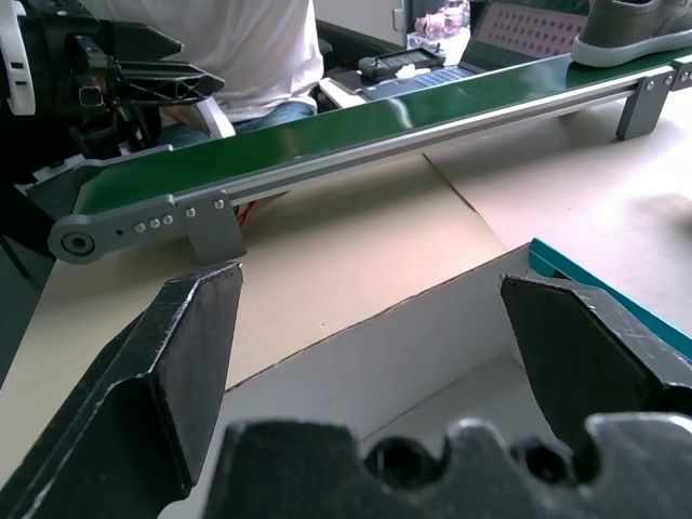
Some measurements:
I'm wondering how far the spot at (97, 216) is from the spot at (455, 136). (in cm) 30.6cm
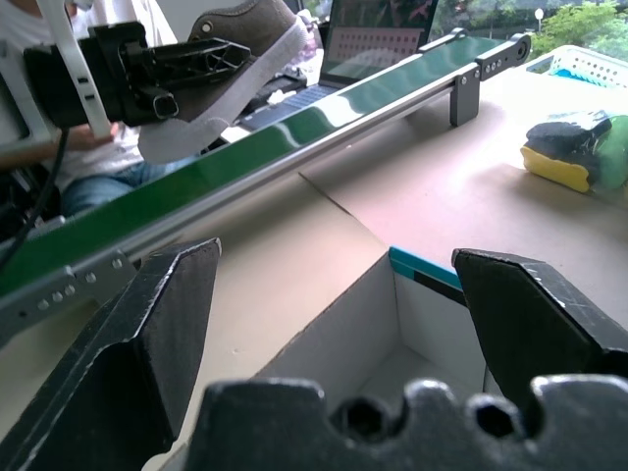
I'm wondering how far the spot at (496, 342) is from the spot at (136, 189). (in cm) 37.9cm
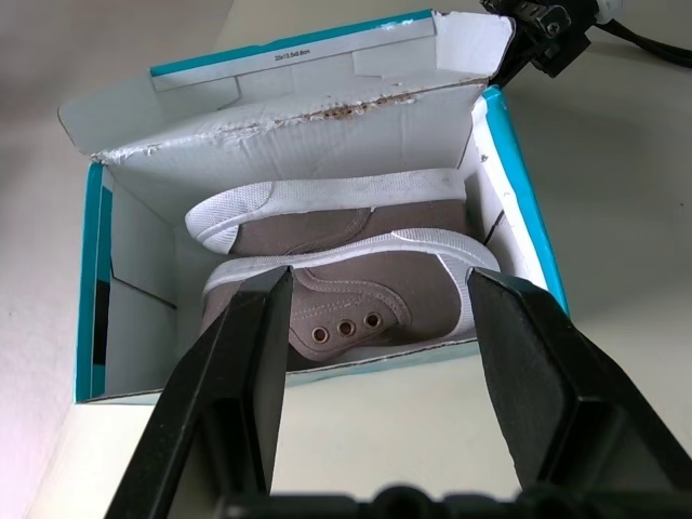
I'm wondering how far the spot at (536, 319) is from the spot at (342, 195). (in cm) 16.9cm
